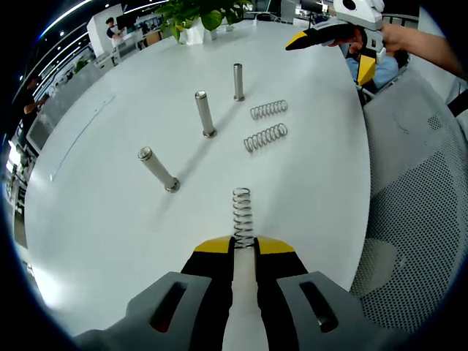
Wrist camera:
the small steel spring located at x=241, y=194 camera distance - 14 cm
